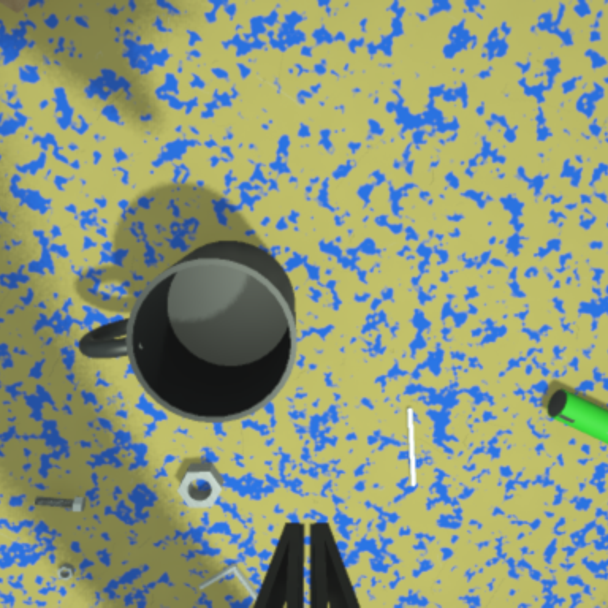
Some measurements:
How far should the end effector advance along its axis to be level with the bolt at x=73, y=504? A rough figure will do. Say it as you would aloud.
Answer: twenty-five centimetres
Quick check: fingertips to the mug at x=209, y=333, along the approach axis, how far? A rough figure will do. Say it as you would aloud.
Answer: twenty-six centimetres
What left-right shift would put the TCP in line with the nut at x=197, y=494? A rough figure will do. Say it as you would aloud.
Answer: eight centimetres to the left
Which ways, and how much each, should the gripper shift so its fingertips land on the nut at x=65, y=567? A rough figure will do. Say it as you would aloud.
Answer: seventeen centimetres to the left, then nineteen centimetres down, then twenty-six centimetres forward
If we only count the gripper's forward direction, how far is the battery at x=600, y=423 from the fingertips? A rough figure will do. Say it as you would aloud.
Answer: twenty-five centimetres
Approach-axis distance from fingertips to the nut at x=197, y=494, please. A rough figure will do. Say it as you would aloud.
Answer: twenty-six centimetres
